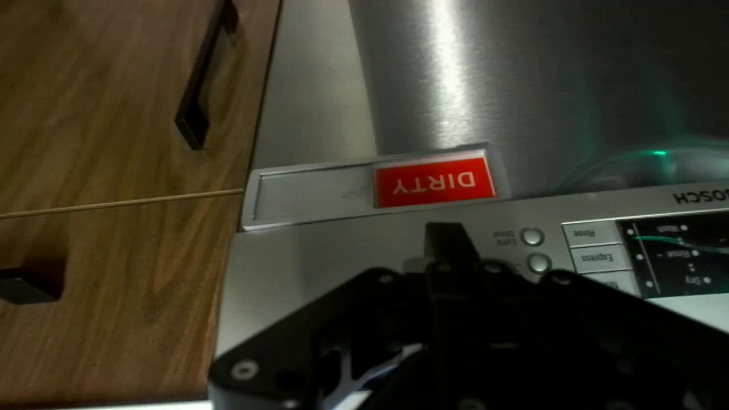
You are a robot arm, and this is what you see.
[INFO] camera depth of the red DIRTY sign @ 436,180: 0.279 m
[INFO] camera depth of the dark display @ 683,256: 0.222 m
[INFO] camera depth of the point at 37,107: 0.432 m
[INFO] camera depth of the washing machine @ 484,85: 0.338 m
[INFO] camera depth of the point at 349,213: 0.266 m
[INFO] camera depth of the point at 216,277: 0.283 m
